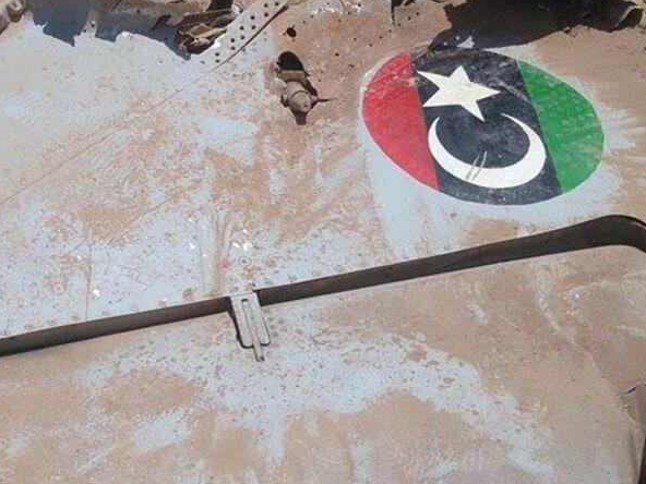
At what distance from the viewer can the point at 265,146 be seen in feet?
7.92

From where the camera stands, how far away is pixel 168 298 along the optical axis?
7.00ft

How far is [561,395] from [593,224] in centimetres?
49

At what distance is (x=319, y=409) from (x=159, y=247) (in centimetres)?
55

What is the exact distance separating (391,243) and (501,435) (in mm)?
535

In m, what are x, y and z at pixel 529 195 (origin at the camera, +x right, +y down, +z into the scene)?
(0.53, -0.12, 2.37)

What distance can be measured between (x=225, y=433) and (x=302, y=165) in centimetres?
75

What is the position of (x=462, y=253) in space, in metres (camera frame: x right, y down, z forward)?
(0.34, 0.03, 2.26)

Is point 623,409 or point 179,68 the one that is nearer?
point 623,409

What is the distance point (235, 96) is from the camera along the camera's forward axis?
98.2 inches

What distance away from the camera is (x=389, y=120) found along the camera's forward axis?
2485 mm

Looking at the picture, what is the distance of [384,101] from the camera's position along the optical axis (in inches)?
99.6

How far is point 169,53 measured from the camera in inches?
99.8

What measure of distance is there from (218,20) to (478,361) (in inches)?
47.6

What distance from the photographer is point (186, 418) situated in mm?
1996

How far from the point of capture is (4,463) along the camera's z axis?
1932 millimetres

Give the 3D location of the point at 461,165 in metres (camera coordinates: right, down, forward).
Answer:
(0.36, -0.20, 2.41)

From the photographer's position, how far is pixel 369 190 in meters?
2.34

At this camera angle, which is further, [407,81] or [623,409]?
[407,81]

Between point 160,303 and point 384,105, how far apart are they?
2.78ft
